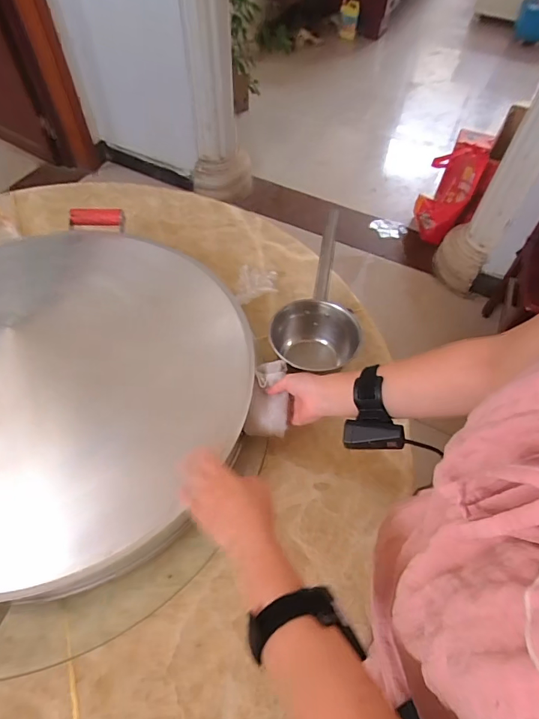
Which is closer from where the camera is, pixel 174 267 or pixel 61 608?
pixel 61 608

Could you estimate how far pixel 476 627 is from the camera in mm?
203

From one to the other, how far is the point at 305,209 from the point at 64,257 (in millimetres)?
1663

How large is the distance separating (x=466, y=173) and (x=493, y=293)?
22.36 inches

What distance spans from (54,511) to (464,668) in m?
0.50

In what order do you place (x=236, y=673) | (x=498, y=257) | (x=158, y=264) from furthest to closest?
(x=498, y=257) > (x=158, y=264) > (x=236, y=673)

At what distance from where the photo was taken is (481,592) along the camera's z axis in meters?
0.21

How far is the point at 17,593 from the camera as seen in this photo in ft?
1.45

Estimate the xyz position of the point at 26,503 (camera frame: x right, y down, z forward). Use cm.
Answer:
(-30.9, 18.4, 50.7)

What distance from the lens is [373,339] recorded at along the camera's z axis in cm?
81.1

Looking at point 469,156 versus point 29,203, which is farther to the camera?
point 469,156

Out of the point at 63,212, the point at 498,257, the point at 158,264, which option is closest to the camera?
the point at 158,264

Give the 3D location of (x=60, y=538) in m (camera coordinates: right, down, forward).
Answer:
(-0.265, 0.228, 0.503)

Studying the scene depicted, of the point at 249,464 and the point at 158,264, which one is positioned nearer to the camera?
the point at 249,464

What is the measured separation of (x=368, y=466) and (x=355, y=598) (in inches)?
8.02

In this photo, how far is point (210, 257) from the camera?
94.1cm

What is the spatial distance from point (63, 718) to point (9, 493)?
28.1 cm

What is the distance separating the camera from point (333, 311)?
2.465ft

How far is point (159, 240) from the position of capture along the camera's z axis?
975mm

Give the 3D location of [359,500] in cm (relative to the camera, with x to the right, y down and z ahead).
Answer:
(14.2, 22.4, 62.8)

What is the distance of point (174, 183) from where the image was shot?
7.632ft

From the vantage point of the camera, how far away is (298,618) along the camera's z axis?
29.2 cm

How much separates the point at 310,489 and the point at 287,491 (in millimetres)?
37
